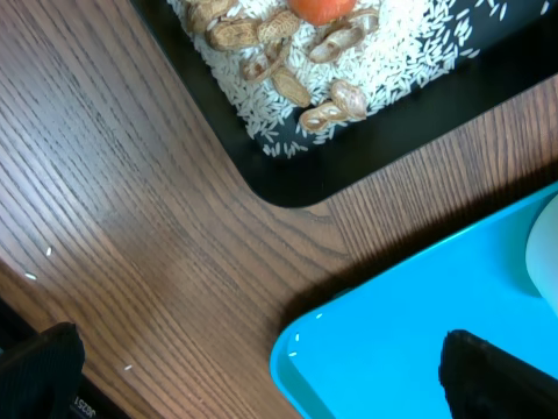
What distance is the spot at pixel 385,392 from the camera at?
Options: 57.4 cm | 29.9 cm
29.9 cm
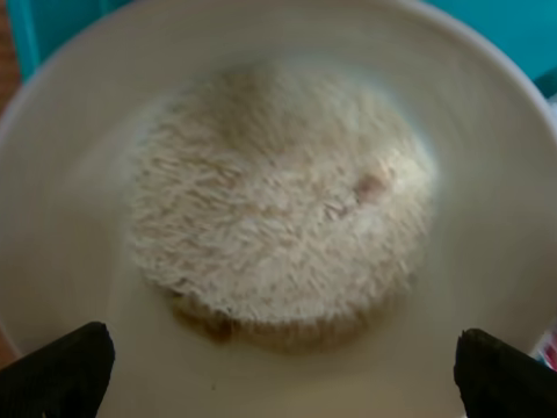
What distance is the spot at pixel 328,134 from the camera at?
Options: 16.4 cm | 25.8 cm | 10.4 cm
10.4 cm
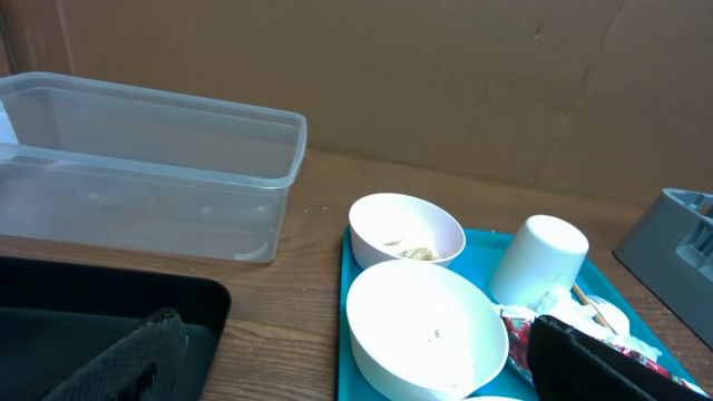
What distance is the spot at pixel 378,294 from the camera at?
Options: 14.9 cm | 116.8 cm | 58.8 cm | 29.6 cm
29.6 cm
